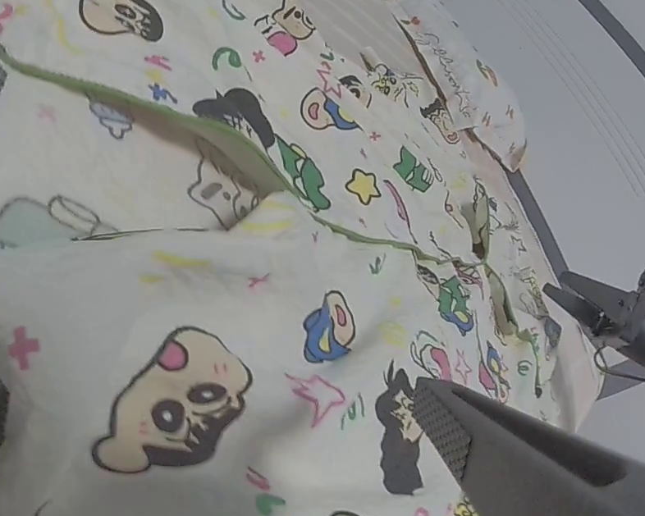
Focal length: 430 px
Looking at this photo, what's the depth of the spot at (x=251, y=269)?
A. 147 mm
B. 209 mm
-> A.
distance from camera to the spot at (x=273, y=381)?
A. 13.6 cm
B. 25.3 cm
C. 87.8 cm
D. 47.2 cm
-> A.
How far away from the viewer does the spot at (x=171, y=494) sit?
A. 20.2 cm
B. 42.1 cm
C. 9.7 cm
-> C.
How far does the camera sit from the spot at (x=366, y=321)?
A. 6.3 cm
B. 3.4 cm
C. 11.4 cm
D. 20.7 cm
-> D.
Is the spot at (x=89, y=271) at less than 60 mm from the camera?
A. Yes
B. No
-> B.
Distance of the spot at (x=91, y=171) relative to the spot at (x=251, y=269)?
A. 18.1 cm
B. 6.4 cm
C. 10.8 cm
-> B.
